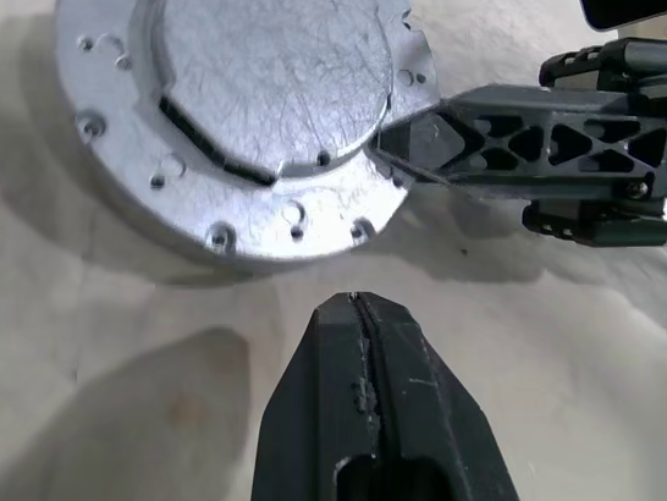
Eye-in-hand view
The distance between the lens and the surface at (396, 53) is 13 centimetres.
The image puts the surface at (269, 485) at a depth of 6 centimetres.
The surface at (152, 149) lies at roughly 10 centimetres from the camera.
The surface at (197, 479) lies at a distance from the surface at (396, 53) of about 12 centimetres.
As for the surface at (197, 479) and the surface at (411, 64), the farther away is the surface at (411, 64).
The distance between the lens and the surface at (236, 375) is 11 centimetres.
